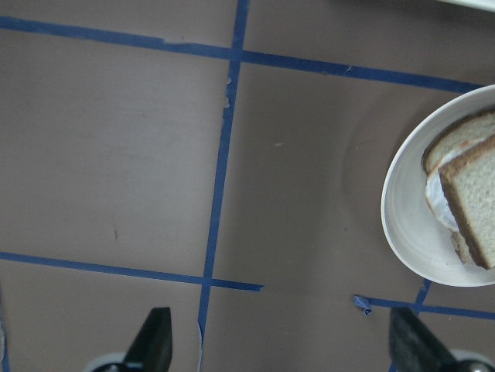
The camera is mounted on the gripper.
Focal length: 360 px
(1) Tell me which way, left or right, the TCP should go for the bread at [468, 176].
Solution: For alignment with the bread at [468, 176], the direction of travel is right.
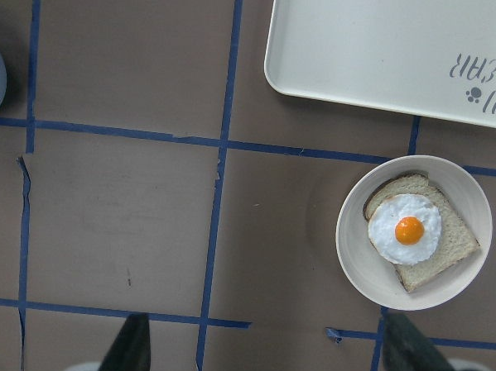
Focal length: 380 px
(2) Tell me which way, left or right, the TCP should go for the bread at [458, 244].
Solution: For alignment with the bread at [458, 244], the direction of travel is right.
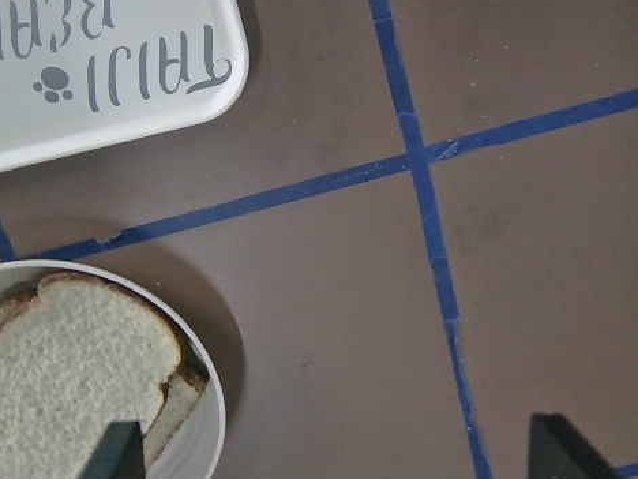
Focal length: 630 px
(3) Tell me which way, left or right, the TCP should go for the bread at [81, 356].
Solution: For alignment with the bread at [81, 356], the direction of travel is left.
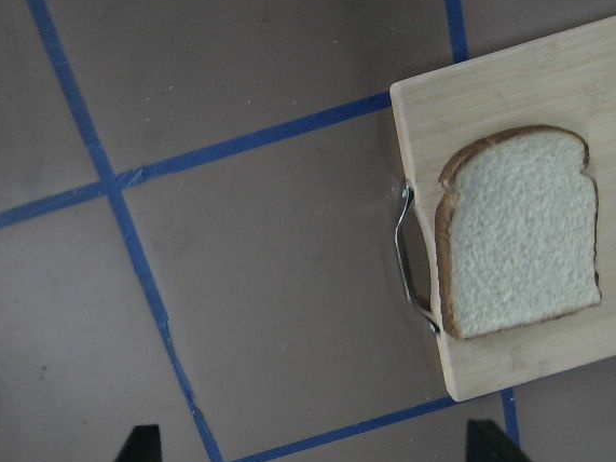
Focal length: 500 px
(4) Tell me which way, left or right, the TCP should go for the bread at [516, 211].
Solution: For alignment with the bread at [516, 211], the direction of travel is right.
